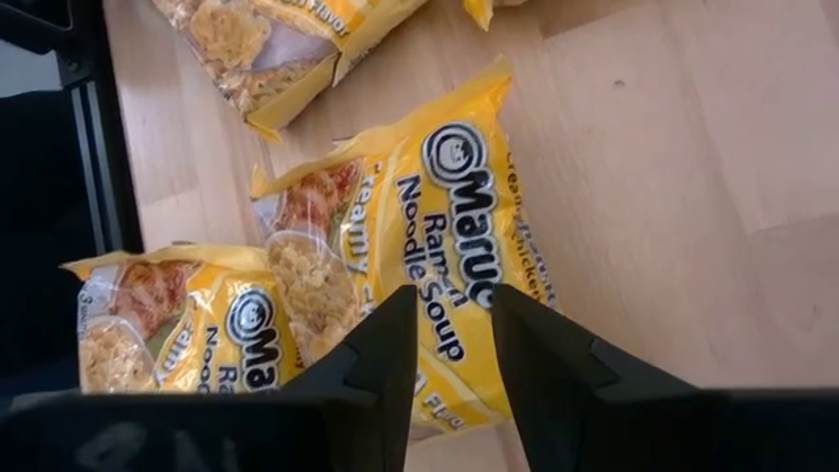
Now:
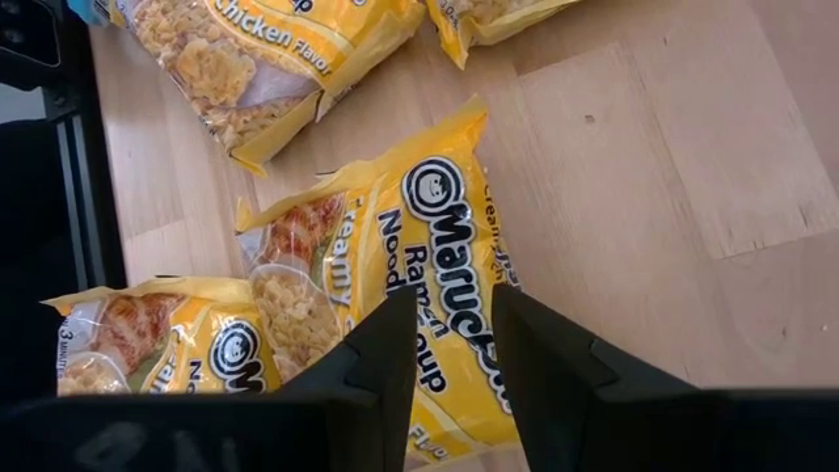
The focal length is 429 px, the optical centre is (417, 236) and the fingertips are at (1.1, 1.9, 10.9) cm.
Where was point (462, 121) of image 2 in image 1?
[485, 84]
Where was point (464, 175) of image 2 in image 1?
[487, 140]
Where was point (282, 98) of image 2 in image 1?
[298, 61]
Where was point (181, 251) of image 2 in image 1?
[197, 217]
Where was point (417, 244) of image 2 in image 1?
[437, 212]
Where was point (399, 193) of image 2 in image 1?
[419, 159]
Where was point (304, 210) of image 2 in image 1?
[321, 176]
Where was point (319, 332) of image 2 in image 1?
[335, 299]
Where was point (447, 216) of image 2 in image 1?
[467, 183]
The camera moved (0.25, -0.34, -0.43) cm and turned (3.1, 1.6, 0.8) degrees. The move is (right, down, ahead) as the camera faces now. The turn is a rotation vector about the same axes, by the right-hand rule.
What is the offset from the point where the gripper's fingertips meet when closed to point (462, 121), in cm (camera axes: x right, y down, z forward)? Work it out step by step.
Same point in image 1: (485, 84)
Lens distortion: small
Corrected for the turn = (485, 84) rotated by (-3.1, -1.6, -0.8) degrees = (470, 109)
Disparity in y = 109 - 121 = -12 px
Pixels from centre = 109 - 236 = -127 px
Depth = (focal length * move down - pixels from centre * move ahead) / disparity = (429 * (-0.34) - (-127) * (-0.43)) / (-12) = (-145.86 - 54.61) / (-12) = -200.47 / (-12) = 16.7 cm
Right of the camera = (x - centre x) * depth / focal length = (462 - 417) * 16.7 / 429 = 1.8 cm
Down from the camera = (y - centre y) * depth / focal length = (121 - 236) * 16.7 / 429 = -4.5 cm
From the fingertips = (right, down, depth) - fingertips = (1.8, -4.5, 16.7) - (1.1, 1.9, 10.9) = (0.7, -6.4, 5.8) cm
If I closed now, would that point be between the fingertips? no
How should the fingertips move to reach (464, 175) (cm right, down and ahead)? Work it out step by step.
Same point in image 1: (487, 140)
Lens distortion: small
Corrected for the turn = (487, 140) rotated by (-3.1, -1.6, -0.8) degrees = (473, 164)
Disparity in y = 164 - 175 = -11 px
Pixels from centre = 164 - 236 = -72 px
Depth = (focal length * move down - pixels from centre * move ahead) / disparity = (429 * (-0.34) - (-72) * (-0.43)) / (-11) = (-145.86 - 30.96) / (-11) = -176.82 / (-11) = 16.1 cm
Right of the camera = (x - centre x) * depth / focal length = (464 - 417) * 16.1 / 429 = 1.8 cm
Down from the camera = (y - centre y) * depth / focal length = (175 - 236) * 16.1 / 429 = -2.3 cm
From the fingertips = (right, down, depth) - fingertips = (1.8, -2.3, 16.1) - (1.1, 1.9, 10.9) = (0.7, -4.2, 5.2) cm
If I closed now, would that point be between the fingertips? no
